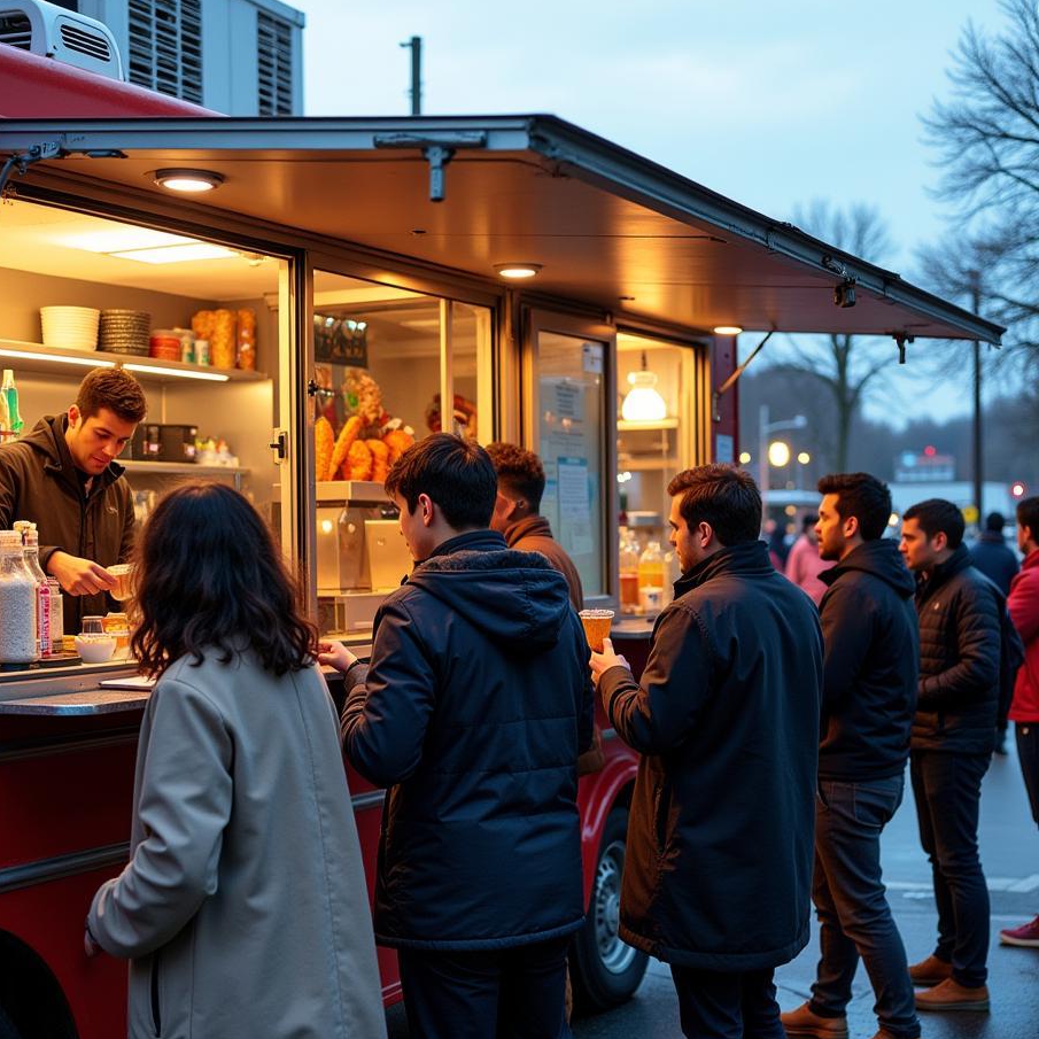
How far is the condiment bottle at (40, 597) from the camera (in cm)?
423.0
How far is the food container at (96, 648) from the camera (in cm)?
438.7
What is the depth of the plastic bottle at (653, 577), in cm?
793.4
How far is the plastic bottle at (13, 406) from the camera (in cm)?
636.3
